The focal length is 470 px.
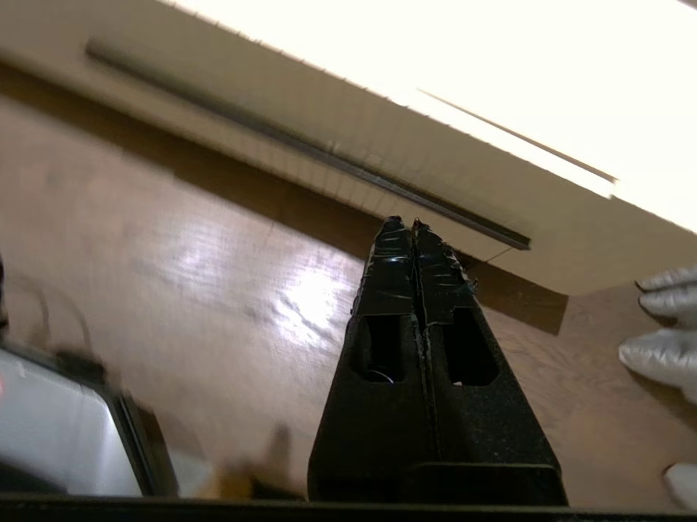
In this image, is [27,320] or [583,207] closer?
[583,207]

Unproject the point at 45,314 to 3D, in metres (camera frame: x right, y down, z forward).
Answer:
(-0.483, 0.086, 0.763)

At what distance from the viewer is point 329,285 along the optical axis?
819mm

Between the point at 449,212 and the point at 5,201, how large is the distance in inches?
28.55

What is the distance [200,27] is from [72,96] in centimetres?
52.6

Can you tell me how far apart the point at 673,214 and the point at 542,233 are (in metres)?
0.147

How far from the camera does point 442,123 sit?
1.437 feet

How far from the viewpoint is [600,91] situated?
0.456 metres

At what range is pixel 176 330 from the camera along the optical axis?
77.9 centimetres

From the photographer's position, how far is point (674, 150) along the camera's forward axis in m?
0.451

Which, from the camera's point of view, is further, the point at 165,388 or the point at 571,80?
the point at 165,388

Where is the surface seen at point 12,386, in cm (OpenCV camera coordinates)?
(-35.3, 13.3, 50.3)

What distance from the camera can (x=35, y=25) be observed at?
584 mm

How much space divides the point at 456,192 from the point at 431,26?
0.604 feet

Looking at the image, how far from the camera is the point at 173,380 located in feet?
2.503

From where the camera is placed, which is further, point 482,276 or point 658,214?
point 482,276

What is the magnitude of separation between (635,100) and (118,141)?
786mm

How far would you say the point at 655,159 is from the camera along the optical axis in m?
0.447

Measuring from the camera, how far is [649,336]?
0.838 meters

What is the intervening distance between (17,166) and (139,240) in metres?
0.241

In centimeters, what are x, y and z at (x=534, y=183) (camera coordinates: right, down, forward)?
(18.8, -7.8, 46.9)
